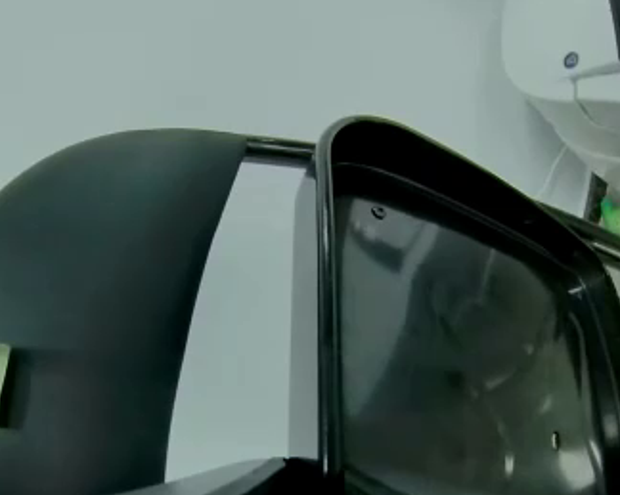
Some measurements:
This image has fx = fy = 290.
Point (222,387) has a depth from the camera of 47.1 cm.
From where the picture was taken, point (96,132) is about 40.0 cm away.
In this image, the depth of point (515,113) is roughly 52.3 cm.
